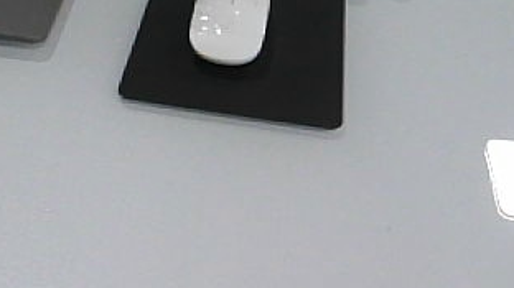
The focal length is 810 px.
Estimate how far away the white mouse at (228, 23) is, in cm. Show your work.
Actual size ≈ 5.7 cm
Edge pixels: (191, 17), (264, 30)
Size in pixels = √((264 − 191)² + (30 − 17)²) = 74 px
Depth = focal length × actual size / size in pixels = 810 × 5.7 / 74 = 62.4 cm
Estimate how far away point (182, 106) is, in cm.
57.7
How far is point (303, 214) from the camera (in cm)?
51.6
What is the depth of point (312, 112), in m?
0.59
